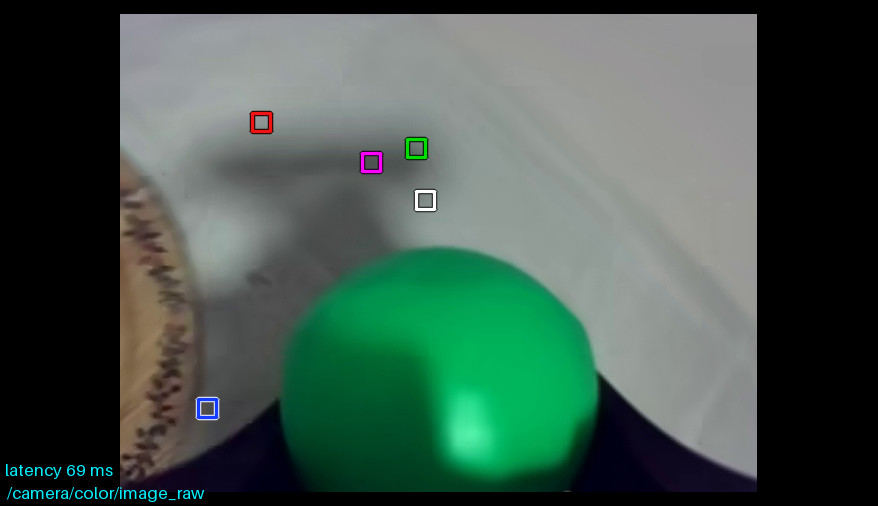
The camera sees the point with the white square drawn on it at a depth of 0.41 meters.
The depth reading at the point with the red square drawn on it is 0.38 meters.
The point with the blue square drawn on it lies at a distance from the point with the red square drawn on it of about 0.21 meters.
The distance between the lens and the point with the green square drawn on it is 0.41 meters.
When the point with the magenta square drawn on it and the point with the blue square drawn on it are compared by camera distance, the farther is the point with the magenta square drawn on it.
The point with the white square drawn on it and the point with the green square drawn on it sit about 0.04 meters from each other.
